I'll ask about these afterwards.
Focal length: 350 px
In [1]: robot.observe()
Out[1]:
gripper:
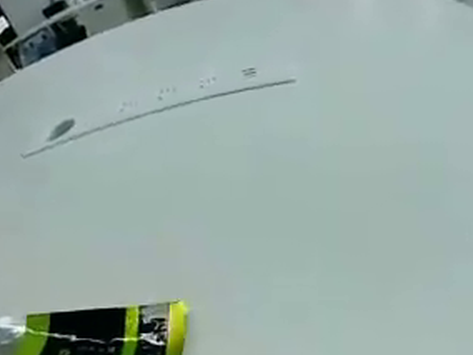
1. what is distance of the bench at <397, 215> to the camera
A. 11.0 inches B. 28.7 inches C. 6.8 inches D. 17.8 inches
C
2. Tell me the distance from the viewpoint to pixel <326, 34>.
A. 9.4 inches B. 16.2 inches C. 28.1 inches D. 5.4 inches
B
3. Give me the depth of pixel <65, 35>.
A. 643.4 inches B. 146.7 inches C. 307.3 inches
B
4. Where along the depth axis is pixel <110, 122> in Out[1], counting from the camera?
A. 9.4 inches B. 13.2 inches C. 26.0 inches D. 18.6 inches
B
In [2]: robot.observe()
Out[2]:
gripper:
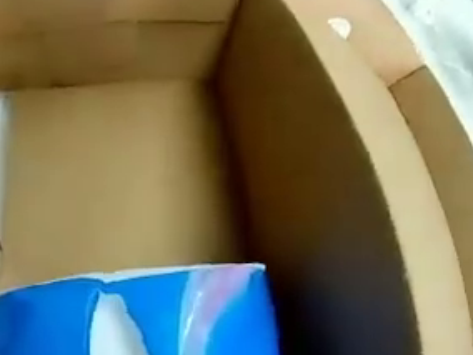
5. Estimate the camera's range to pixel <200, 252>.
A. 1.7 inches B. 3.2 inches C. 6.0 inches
C
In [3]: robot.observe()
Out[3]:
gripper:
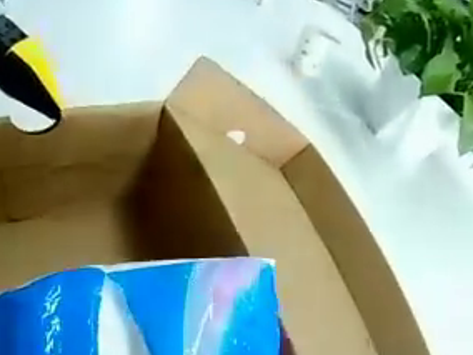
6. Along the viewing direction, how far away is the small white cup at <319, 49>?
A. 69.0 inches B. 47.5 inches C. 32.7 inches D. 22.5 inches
D
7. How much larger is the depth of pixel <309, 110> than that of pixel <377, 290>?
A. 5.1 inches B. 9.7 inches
B
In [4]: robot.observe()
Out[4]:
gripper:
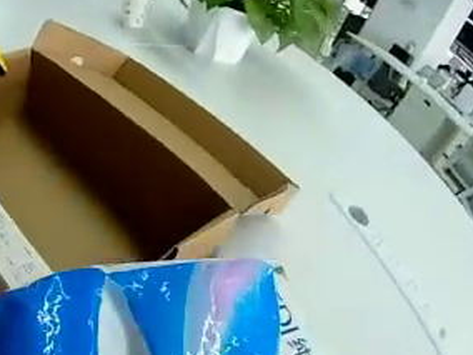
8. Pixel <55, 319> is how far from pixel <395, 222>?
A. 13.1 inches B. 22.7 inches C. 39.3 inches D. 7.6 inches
B
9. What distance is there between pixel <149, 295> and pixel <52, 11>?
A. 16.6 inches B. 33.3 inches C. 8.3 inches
B
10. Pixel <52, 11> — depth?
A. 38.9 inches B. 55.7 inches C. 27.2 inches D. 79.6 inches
C
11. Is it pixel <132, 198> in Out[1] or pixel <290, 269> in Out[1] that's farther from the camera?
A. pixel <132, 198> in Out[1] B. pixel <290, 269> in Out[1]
A
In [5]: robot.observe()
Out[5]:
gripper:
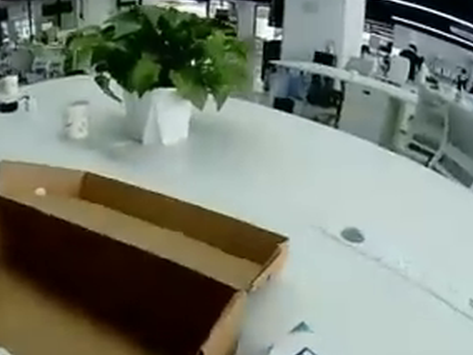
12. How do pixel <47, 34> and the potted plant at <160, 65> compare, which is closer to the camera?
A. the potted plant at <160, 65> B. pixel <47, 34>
A
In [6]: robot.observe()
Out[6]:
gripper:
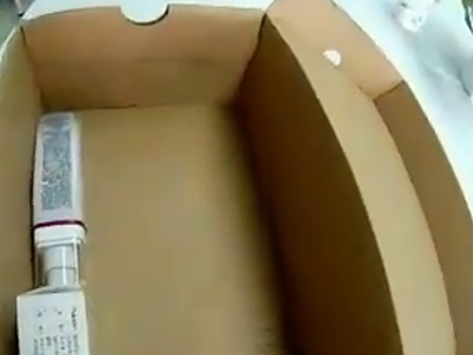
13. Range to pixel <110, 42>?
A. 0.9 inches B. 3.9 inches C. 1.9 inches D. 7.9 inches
D
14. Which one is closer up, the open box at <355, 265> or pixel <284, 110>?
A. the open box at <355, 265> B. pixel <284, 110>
A
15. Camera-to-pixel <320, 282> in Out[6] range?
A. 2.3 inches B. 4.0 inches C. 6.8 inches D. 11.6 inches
C
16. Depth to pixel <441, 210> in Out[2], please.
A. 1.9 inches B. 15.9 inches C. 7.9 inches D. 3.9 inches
C
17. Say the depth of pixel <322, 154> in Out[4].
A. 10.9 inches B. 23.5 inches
B
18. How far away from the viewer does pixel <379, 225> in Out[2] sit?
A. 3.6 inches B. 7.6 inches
A
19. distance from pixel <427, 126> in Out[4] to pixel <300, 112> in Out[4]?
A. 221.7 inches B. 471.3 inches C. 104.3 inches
C
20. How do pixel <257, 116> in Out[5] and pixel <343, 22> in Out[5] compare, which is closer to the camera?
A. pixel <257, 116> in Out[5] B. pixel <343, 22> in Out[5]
A
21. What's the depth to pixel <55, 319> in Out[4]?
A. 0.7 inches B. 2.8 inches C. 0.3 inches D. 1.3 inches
B
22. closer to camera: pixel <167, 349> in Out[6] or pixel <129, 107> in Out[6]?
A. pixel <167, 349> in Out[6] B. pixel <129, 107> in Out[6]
A
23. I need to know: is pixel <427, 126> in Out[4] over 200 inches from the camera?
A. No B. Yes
A
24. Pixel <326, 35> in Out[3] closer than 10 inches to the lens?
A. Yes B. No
B
